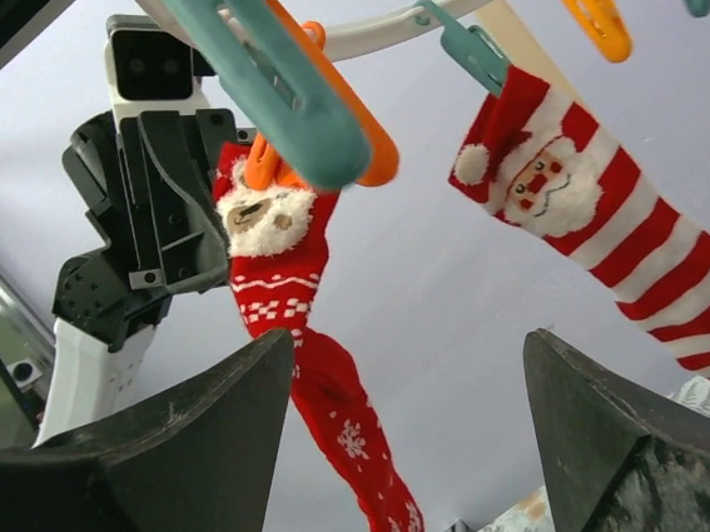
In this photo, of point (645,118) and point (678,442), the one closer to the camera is point (678,442).
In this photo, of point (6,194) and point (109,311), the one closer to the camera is point (109,311).
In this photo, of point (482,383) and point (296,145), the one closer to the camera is point (296,145).
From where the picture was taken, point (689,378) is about 67.2 centimeters away.
